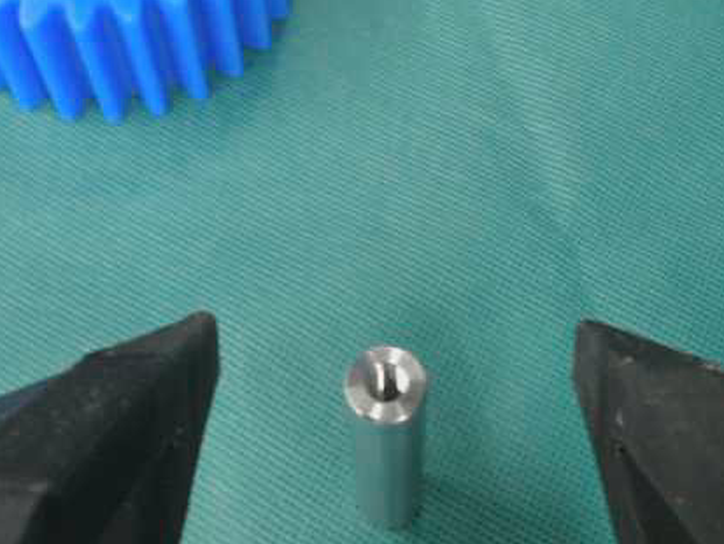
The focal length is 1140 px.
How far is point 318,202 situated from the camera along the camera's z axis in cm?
23.1

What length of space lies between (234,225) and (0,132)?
0.181 ft

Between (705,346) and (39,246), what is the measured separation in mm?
130

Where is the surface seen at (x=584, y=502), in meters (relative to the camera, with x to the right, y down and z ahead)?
(0.039, 0.040, 0.196)

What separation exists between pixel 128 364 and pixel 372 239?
0.099 meters

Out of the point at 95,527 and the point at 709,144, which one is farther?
the point at 709,144

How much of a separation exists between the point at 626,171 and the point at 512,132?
25 millimetres

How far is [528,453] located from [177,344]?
8.4 centimetres

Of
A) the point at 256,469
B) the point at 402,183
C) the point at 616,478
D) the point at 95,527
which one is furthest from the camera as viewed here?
the point at 402,183

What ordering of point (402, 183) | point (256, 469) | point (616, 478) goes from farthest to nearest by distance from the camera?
1. point (402, 183)
2. point (256, 469)
3. point (616, 478)

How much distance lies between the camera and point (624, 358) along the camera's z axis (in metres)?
0.134

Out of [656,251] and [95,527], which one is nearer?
[95,527]

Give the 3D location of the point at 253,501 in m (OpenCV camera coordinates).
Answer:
(-0.019, 0.040, 0.199)

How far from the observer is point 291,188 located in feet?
0.765

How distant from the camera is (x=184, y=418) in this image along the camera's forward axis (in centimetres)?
14.1

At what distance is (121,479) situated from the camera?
0.118 meters

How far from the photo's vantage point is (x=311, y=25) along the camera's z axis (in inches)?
10.04

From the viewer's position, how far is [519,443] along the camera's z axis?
0.663ft

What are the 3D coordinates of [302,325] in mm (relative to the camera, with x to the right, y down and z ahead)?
(-11, 10, 217)

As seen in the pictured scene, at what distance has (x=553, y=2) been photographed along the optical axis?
10.12 inches

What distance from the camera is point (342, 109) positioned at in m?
0.243

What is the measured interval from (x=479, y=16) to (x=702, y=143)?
5.7 cm

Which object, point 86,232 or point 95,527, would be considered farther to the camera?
point 86,232
